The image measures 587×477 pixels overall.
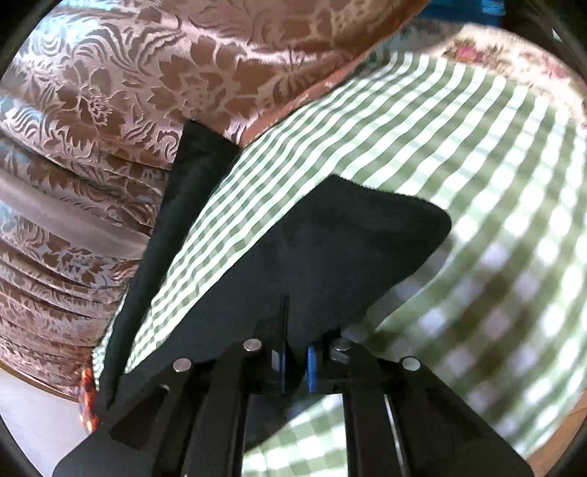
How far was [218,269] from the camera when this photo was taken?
0.872 ft

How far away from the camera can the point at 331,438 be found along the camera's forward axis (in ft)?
0.366

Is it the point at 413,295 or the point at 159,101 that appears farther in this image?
the point at 159,101

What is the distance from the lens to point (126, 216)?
1.265 ft

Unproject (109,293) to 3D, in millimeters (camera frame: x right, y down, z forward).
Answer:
(-510, 132, 461)

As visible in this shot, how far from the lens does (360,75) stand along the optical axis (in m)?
0.257

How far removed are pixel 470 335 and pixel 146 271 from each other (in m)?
0.452

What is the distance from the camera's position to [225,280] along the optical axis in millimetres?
232

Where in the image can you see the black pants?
[323, 257]

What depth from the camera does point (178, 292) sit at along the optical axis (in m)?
0.301

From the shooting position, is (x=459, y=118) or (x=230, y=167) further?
(x=230, y=167)

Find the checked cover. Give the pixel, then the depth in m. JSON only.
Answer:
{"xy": [459, 147], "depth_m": 0.143}

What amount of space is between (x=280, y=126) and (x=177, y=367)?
344 mm

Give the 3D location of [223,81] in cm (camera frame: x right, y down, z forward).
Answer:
(-9.7, -23.0, 24.3)

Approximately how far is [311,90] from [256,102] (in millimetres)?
86

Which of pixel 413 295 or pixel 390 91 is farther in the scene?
pixel 390 91

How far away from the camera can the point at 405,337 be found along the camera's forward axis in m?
0.120

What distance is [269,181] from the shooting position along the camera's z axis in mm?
279

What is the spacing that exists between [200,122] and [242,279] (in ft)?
0.890
